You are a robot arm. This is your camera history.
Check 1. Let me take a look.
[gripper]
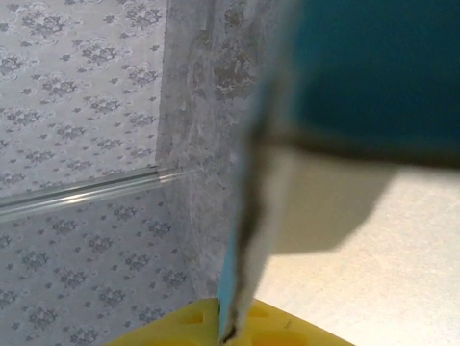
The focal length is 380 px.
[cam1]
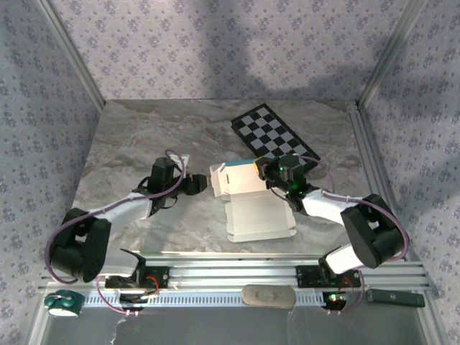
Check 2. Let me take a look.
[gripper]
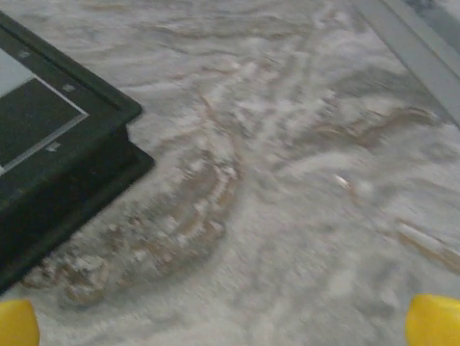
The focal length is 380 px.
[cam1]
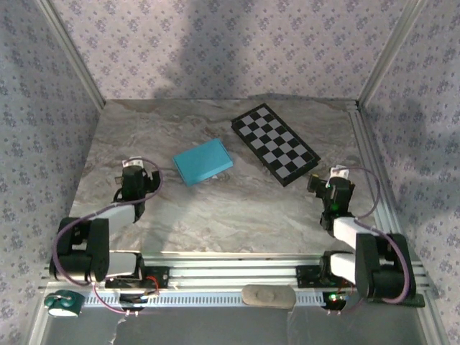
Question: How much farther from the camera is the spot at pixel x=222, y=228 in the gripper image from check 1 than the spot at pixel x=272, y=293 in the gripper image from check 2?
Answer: 0.334 meters

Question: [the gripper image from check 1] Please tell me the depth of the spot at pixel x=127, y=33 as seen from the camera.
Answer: 0.527 meters

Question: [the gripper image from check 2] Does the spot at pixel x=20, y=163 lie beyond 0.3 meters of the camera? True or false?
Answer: False

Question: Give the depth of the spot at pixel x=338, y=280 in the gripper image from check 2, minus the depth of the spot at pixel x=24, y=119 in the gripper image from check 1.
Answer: -0.433 meters

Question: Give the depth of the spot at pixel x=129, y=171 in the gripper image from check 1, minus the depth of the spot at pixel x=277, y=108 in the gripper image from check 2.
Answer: 0.622 meters

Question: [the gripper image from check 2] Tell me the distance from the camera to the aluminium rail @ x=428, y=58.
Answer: 0.272 meters

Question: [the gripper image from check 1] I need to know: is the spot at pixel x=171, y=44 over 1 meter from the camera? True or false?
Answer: False

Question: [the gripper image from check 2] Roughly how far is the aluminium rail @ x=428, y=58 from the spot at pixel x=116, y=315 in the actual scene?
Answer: 0.264 meters

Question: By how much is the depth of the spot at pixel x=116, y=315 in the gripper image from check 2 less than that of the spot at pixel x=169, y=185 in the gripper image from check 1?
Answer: 0.603 meters

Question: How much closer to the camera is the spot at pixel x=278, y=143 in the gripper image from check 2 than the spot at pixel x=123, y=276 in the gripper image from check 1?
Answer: 0.557 meters

